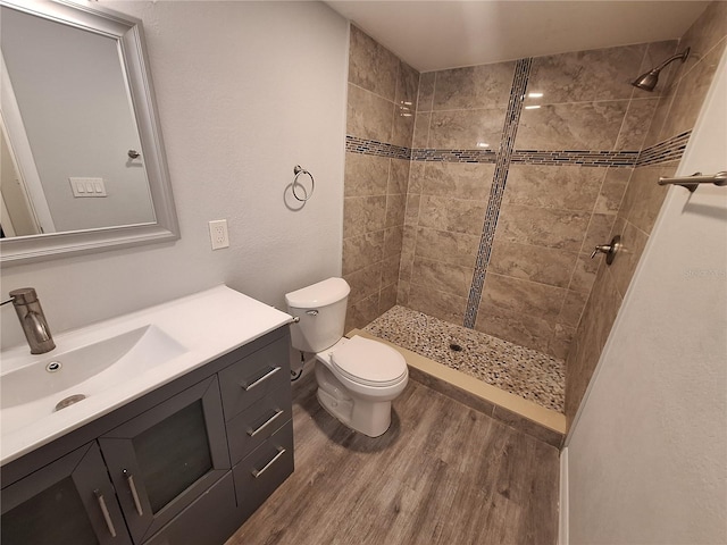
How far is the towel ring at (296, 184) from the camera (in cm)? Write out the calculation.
Edges: (305, 168), (299, 202)
True span ≈ 18.6 cm
Apparent span = √((305 − 299)² + (202 − 168)²) = 35 px
Focal length ≈ 290 px
Depth = focal length × true span / apparent span = 290 × 18.6 / 35 = 154.1 cm
